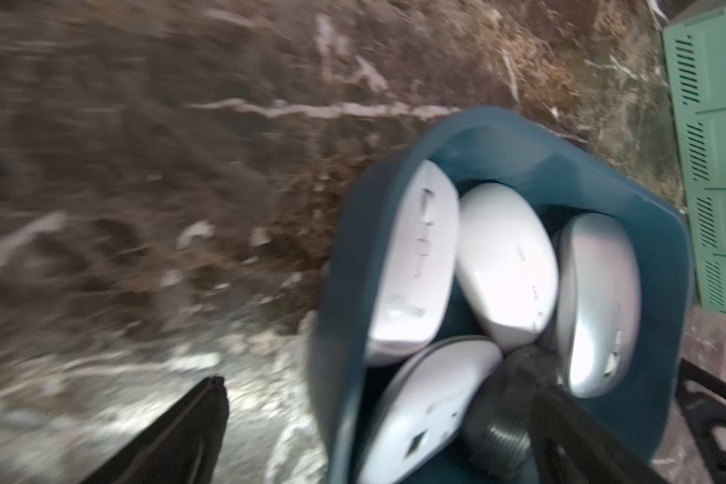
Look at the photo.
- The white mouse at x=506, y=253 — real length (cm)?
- About 9.4 centimetres.
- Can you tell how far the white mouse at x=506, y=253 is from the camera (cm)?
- The camera is 17.4 centimetres from the white mouse at x=506, y=253.
